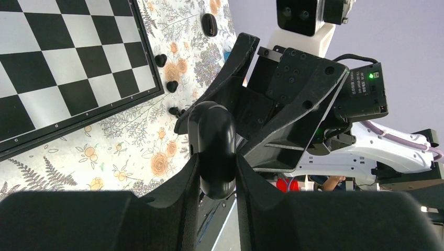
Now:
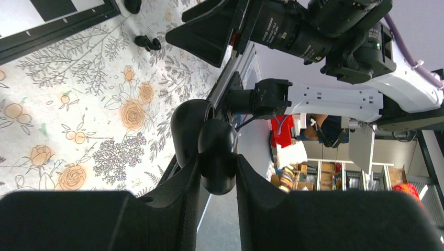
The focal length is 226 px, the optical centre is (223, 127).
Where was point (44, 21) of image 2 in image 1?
[121, 98]
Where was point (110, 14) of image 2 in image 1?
[157, 94]
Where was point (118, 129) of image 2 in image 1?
[147, 174]
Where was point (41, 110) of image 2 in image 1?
[103, 153]
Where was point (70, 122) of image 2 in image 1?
[118, 163]
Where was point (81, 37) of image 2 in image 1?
[136, 107]
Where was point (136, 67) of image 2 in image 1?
[167, 129]
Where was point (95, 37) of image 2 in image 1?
[144, 107]
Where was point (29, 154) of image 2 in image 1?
[90, 183]
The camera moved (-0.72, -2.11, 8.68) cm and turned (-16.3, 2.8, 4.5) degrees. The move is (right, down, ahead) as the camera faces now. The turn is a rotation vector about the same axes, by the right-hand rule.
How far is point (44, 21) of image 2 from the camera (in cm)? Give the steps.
In image 1: (121, 98)
Lens distortion: small
Corrected for the turn = (121, 98) rotated by (16.3, -2.8, -4.5) degrees = (94, 36)
Parallax in x = 94 - 44 = 50 px
Pixels from centre = 94 - 223 = -129 px
Depth = (focal length * move right - pixels from centre * move ahead) / parallax = (226 * (-0.72) - (-129) * 8.68) / 50 = (-162.72 - (-1119.72)) / 50 = 957 / 50 = 19.1 cm
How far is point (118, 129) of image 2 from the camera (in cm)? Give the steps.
In image 1: (147, 174)
Lens distortion: small
Corrected for the turn = (147, 174) rotated by (16.3, -2.8, -4.5) degrees = (138, 116)
Parallax in x = 138 - 118 = 20 px
Pixels from centre = 138 - 223 = -85 px
Depth = (focal length * move right - pixels from centre * move ahead) / parallax = (226 * (-0.72) - (-85) * 8.68) / 20 = (-162.72 - (-737.8)) / 20 = 575.08 / 20 = 28.8 cm
